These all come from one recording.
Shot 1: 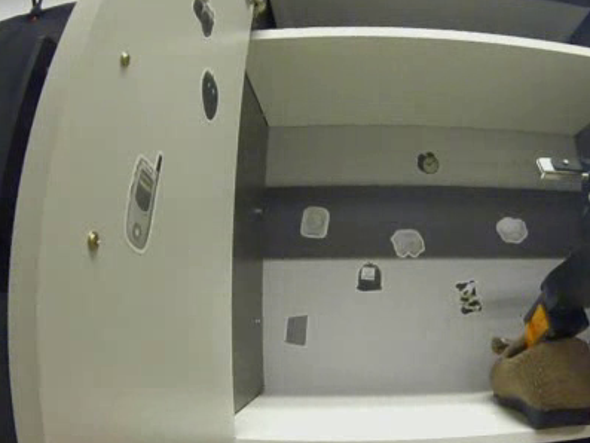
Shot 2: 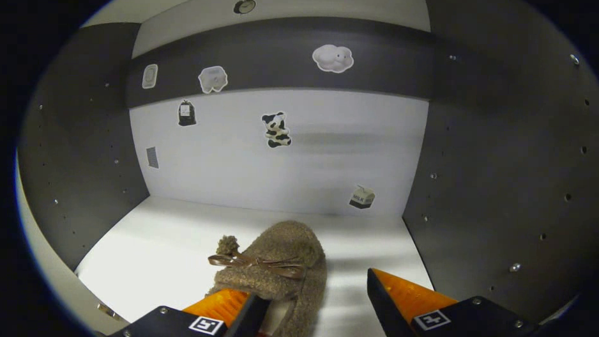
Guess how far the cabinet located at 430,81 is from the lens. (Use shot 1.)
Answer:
Approx. 22.9 inches.
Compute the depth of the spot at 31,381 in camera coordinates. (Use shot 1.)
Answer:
Approx. 5.7 inches.
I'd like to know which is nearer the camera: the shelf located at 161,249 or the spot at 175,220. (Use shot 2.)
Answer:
The shelf located at 161,249.
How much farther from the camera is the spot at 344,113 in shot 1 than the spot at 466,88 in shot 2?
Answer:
21.4 inches.
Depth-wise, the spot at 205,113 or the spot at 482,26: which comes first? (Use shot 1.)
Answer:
The spot at 205,113.
